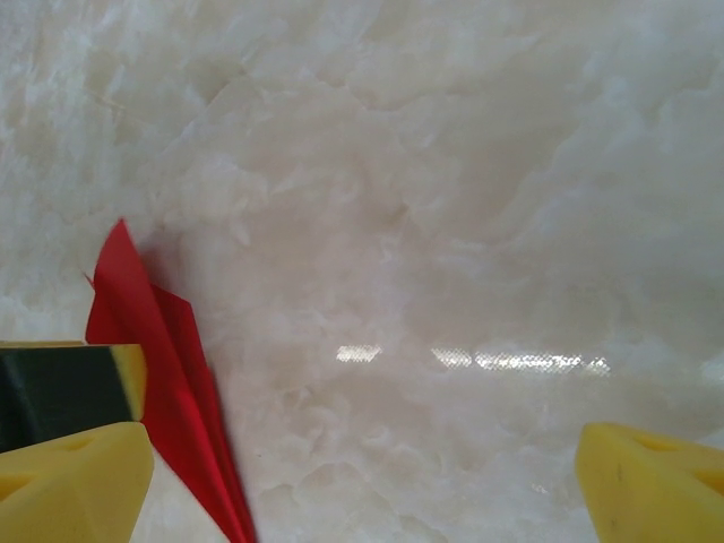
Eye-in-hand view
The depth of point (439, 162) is 172 millimeters.
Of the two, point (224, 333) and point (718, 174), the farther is point (224, 333).
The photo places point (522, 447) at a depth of 146 millimeters.
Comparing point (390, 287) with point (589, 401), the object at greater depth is point (390, 287).
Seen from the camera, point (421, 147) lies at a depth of 176 millimeters.
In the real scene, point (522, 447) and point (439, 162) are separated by 106 millimeters, point to point.
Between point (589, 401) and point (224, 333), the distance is 160 millimeters.
